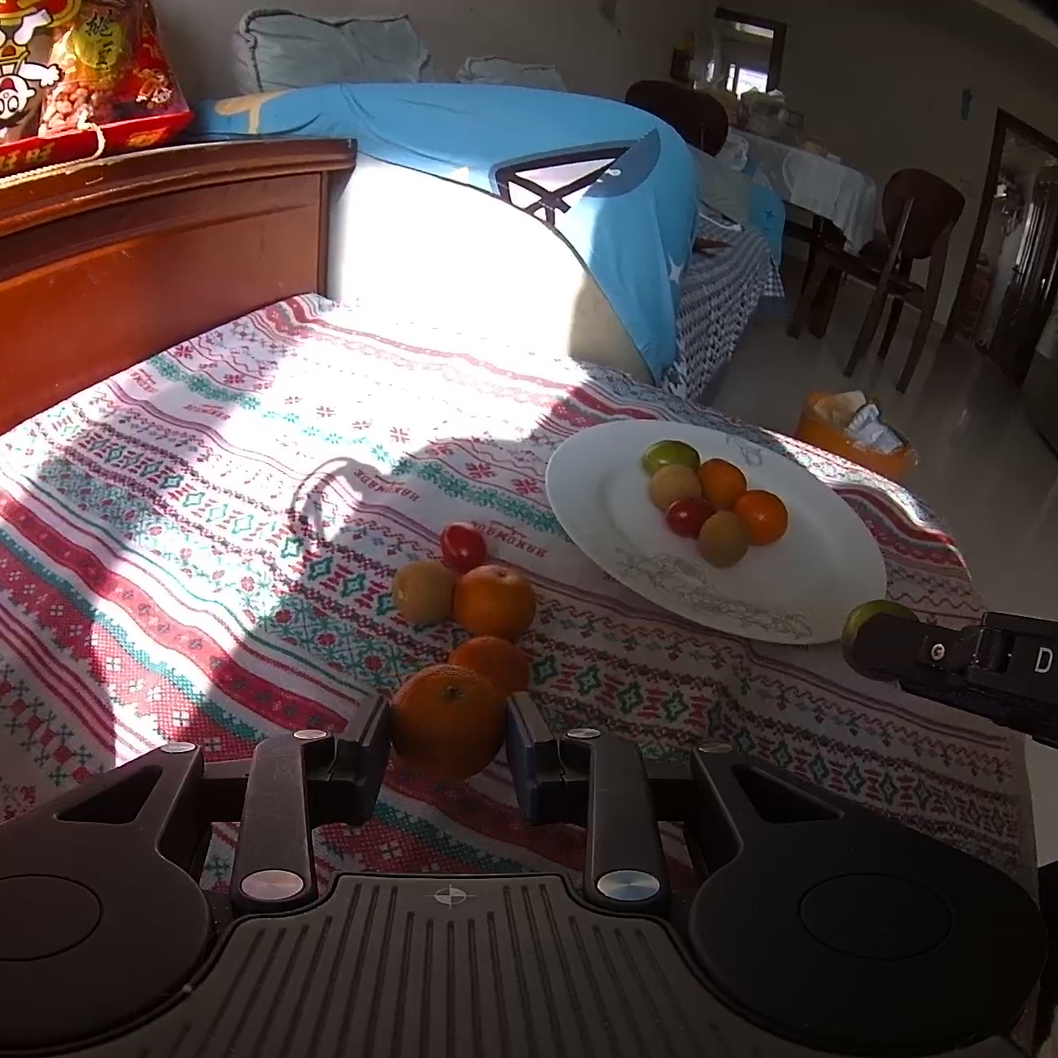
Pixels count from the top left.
The real width of the brownish fruit at pixel (x=421, y=585) is roughly 2.4 cm.
The depth at the brownish fruit at pixel (x=421, y=585) is 23.8 cm.
The direct distance between the red tomato at pixel (x=461, y=541) and the brownish fruit at pixel (x=421, y=585) works out to 4.1 cm.
The white plate at pixel (x=797, y=589) lies at a distance from the patterned cloth at pixel (x=172, y=556) of about 30.4 cm.
